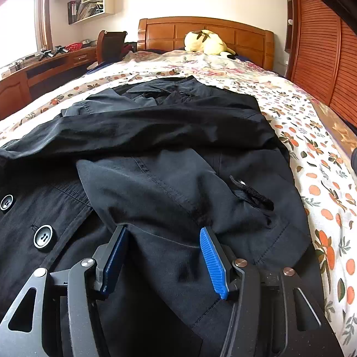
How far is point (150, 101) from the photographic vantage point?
0.283 metres

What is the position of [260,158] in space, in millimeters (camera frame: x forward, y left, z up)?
(176, -93, 23)

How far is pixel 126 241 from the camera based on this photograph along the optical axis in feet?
0.322

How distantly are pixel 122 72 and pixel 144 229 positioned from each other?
0.684m

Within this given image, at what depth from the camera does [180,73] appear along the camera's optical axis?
0.634m

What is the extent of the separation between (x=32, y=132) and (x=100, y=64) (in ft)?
3.642

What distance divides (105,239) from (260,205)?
12.2cm

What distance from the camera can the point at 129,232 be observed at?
10.6 cm

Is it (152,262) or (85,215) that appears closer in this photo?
(152,262)

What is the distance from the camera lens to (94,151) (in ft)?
0.517

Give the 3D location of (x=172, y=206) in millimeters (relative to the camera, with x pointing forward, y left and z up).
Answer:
(116, 4, -19)

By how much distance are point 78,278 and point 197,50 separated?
1.624 meters

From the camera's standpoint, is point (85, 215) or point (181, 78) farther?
point (181, 78)

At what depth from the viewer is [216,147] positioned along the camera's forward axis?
0.601 feet

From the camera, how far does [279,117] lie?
325 mm

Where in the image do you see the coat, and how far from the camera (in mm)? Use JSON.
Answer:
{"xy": [165, 154], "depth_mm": 164}

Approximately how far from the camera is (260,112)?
0.254 meters

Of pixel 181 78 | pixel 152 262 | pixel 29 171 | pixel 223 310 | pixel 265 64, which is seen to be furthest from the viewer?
pixel 265 64
